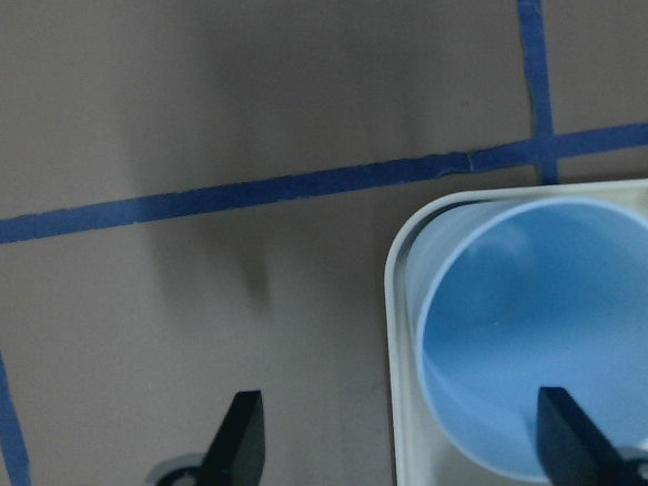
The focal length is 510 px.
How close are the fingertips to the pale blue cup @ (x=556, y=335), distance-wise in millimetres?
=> Approximately 67 millimeters.
